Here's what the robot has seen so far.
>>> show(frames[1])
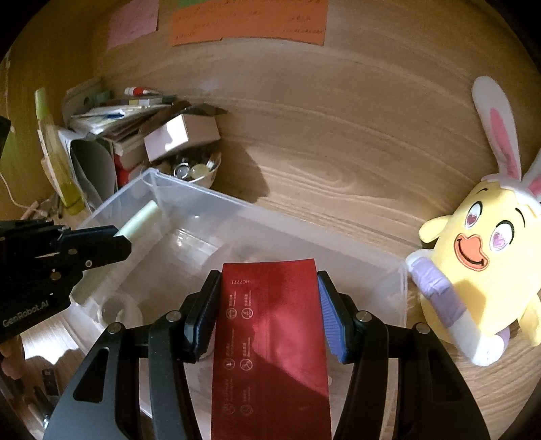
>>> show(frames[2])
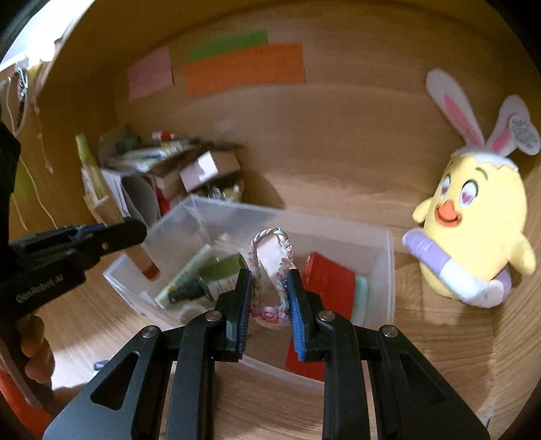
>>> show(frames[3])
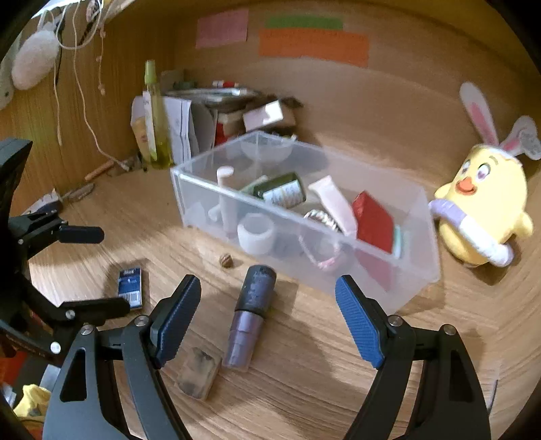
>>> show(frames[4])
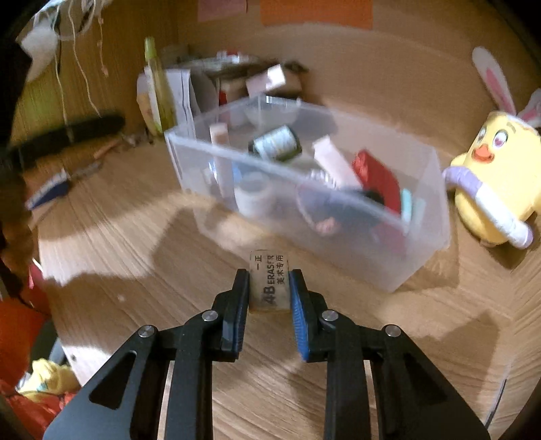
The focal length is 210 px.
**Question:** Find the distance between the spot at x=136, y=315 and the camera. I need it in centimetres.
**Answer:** 13.7 cm.

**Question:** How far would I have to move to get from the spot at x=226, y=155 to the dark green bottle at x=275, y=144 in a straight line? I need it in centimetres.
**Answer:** They're about 8.4 cm apart.

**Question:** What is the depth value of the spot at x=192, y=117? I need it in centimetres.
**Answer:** Close to 29.9 cm.

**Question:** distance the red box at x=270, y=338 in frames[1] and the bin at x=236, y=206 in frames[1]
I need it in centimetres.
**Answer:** Somewhere around 10.8 cm.

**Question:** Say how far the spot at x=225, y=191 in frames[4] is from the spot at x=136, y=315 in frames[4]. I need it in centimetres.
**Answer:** Roughly 14.0 cm in a straight line.

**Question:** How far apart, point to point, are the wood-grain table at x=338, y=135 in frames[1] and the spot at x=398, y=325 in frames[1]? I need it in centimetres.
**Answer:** They're about 19.6 cm apart.

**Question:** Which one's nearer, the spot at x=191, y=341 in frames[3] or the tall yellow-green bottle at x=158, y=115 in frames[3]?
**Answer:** The spot at x=191, y=341 in frames[3] is in front.

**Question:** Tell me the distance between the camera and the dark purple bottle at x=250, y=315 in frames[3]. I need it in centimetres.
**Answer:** 14.3 cm from the camera.

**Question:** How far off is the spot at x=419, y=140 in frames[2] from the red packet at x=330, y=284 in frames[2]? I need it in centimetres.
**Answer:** Looks like 23.0 cm.

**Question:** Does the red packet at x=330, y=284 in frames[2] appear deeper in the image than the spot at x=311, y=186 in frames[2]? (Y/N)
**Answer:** N

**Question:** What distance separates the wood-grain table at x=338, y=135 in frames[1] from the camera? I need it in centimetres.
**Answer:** About 20.9 cm from the camera.

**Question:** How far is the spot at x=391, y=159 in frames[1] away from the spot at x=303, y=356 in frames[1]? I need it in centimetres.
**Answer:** About 21.8 cm apart.

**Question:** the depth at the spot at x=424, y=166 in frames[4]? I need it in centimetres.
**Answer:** Roughly 19.2 cm.

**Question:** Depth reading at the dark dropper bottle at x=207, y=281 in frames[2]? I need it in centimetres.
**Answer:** Maybe 20.4 cm.

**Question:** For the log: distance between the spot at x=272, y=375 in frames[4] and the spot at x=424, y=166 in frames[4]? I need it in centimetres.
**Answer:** About 26.3 cm, straight-line.

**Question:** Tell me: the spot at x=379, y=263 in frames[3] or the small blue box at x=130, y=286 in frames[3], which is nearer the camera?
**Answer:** The closer one is the spot at x=379, y=263 in frames[3].

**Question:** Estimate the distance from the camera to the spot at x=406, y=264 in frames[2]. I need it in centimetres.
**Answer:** The spot at x=406, y=264 in frames[2] sits about 24.0 cm away.

